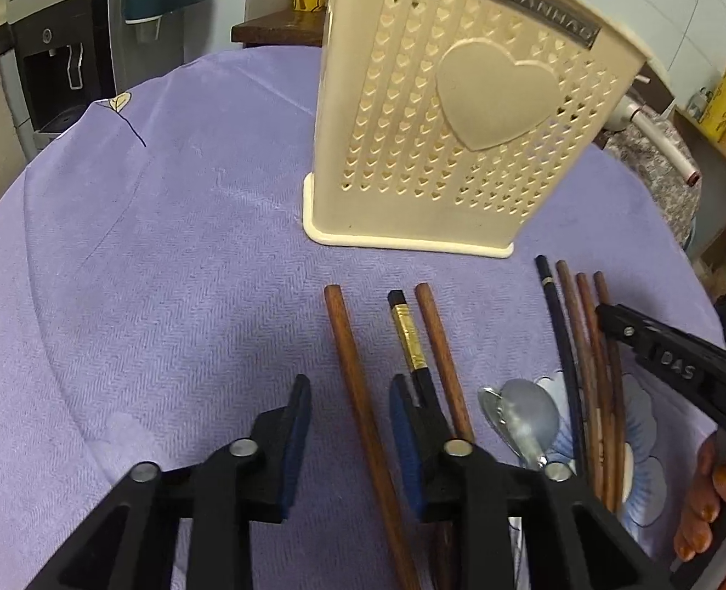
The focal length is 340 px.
Q: How far into the scene is the cream perforated utensil holder at [453, 124], counting from the camera (inches)? Use a full sentence.
A: The z-distance from the camera to the cream perforated utensil holder at [453, 124] is 4.7 inches.
Q: Find the depth of the metal spoon at [519, 420]. In inches, please. Use a full sentence.
A: The distance from the camera to the metal spoon at [519, 420] is 5.4 inches.
Q: What distance separates point [615, 166] from the camera (inches)? Use a full sentence.
A: The scene depth at point [615, 166] is 13.9 inches.
